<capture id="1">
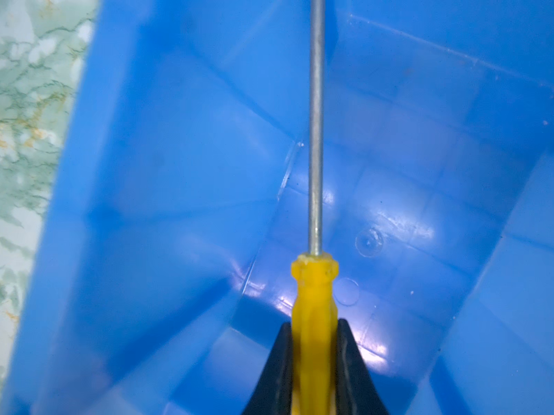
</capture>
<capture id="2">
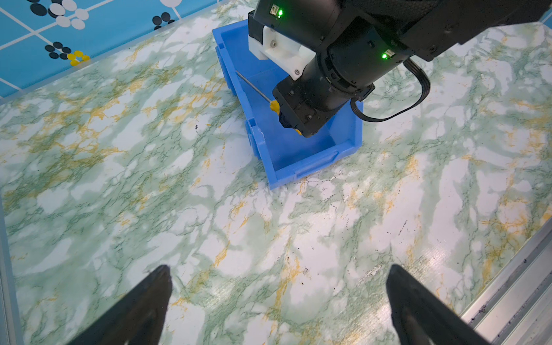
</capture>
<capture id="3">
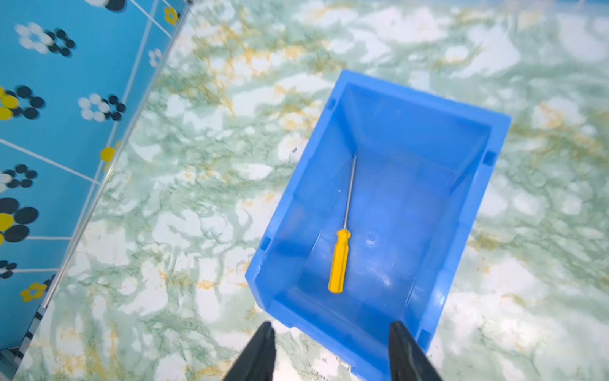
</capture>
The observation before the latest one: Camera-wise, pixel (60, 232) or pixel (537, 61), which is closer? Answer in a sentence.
Between pixel (60, 232) and pixel (537, 61), the one more in the foreground is pixel (60, 232).
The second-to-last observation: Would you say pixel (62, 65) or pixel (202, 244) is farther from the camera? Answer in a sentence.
Of pixel (62, 65) and pixel (202, 244), the one farther from the camera is pixel (62, 65).
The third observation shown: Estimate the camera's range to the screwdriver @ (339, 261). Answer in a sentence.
The screwdriver @ (339, 261) lies at roughly 11.7 inches from the camera.
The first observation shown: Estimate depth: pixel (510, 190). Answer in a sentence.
The distance from the camera to pixel (510, 190) comes out to 4.6 inches.
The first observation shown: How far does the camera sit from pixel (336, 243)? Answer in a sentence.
Pixel (336, 243) appears at a camera distance of 5.8 inches.
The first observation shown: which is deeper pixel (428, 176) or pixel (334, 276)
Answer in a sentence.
Given pixel (428, 176) and pixel (334, 276), the farther one from the lens is pixel (428, 176).
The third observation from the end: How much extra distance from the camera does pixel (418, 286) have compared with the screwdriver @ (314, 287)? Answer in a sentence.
Depth-wise, pixel (418, 286) exceeds the screwdriver @ (314, 287) by 2.2 inches.
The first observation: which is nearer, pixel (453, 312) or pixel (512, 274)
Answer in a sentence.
Between pixel (512, 274) and pixel (453, 312), the nearer to the camera turns out to be pixel (512, 274).
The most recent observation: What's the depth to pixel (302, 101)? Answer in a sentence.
Relative to the camera, pixel (302, 101) sits at a depth of 15.2 inches.
